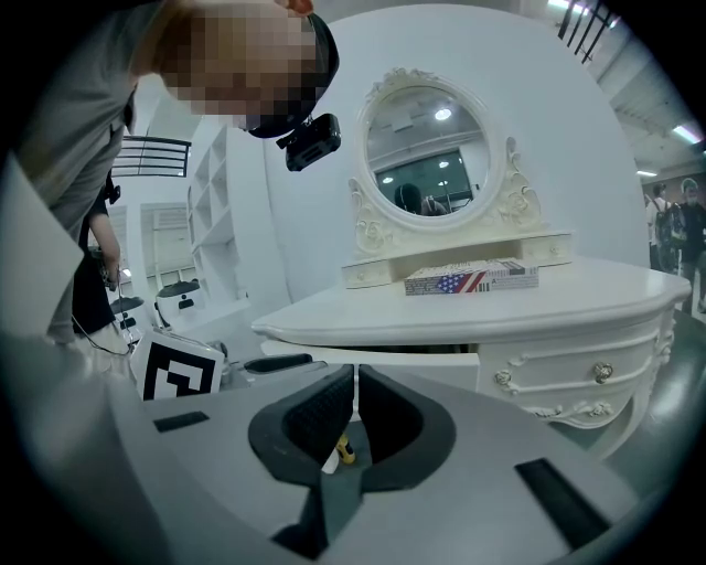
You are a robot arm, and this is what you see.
the table at pixel (474, 315) distance from viewpoint: 0.189 meters
the spot at pixel (446, 257) distance from lens: 0.422 meters
camera-to-spot at pixel (441, 151) distance: 0.474 meters
the spot at pixel (247, 161)/the spot at pixel (403, 258) farther from lens: the spot at pixel (247, 161)
Distance (the table at pixel (474, 315), the spot at pixel (495, 180)): 0.509 meters
